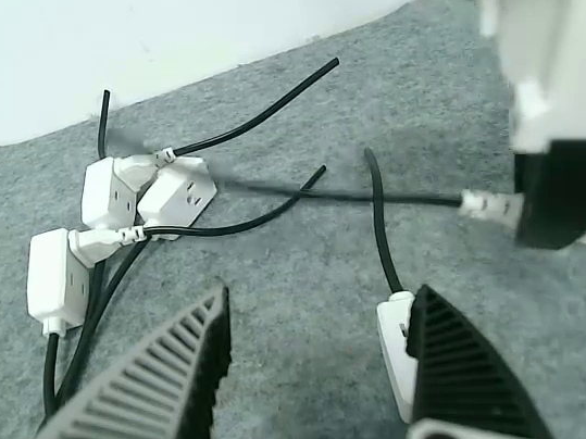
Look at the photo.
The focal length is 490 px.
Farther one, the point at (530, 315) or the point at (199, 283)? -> point at (199, 283)
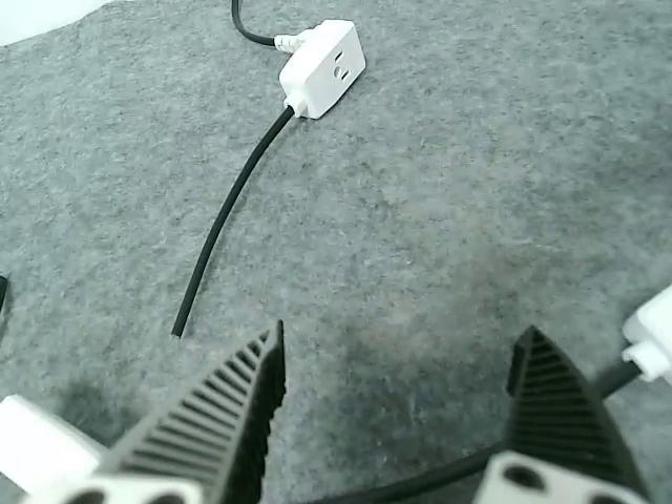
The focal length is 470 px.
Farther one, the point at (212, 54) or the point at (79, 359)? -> point at (212, 54)
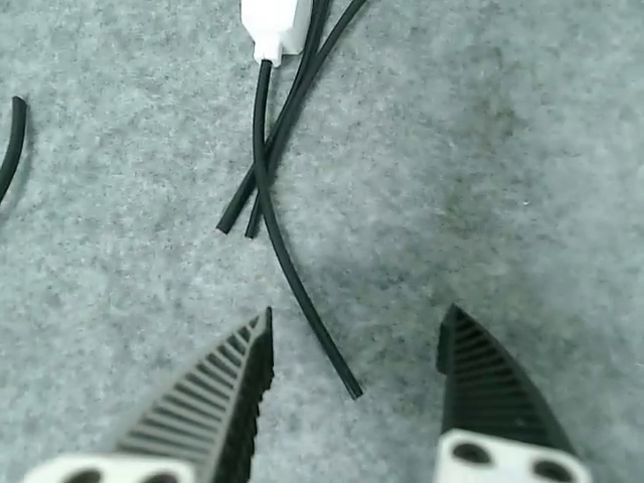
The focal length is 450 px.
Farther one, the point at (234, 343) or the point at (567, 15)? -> point at (567, 15)
